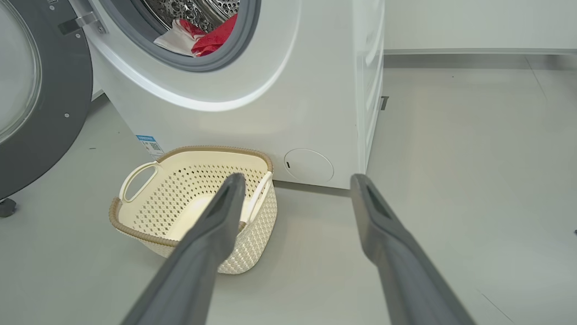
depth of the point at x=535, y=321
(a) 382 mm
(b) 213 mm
a
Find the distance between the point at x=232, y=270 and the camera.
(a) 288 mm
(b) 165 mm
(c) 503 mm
c
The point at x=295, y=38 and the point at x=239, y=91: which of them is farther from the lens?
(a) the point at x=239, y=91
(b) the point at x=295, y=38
a
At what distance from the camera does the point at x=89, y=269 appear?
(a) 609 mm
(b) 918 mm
a
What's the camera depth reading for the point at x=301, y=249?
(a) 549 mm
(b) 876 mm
a
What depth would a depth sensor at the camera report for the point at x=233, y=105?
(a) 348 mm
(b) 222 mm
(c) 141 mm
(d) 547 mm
d
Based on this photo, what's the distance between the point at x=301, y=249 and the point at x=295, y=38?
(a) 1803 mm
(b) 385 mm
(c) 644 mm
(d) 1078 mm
b
